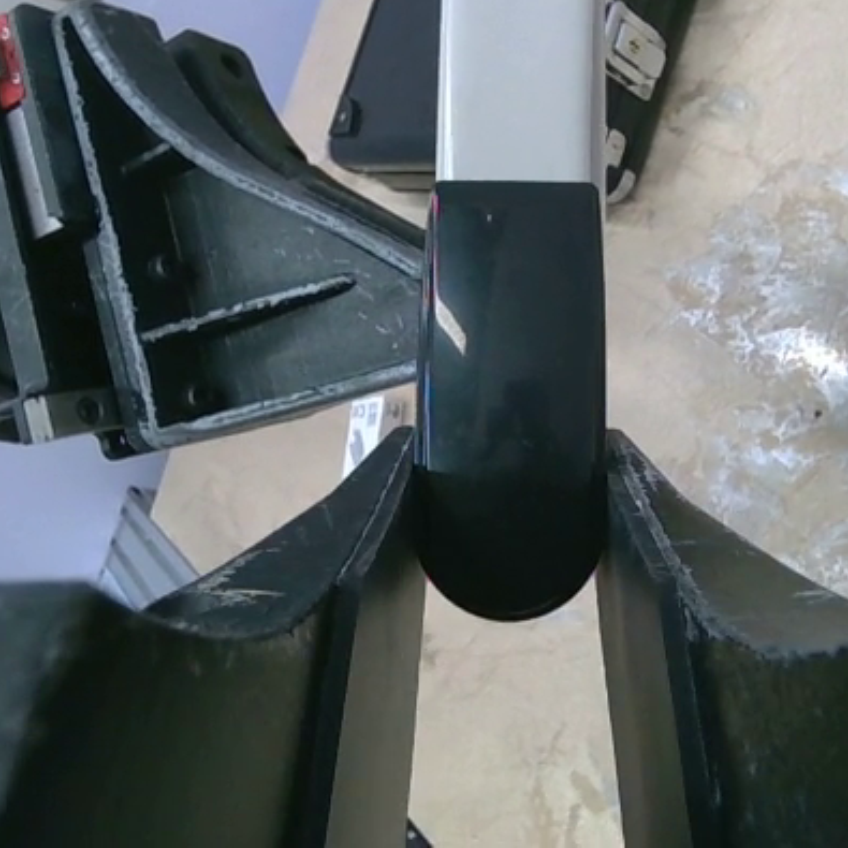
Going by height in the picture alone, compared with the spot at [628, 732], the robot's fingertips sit higher.
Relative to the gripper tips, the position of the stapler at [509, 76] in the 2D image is higher.
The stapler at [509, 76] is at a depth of 13.0 centimeters.
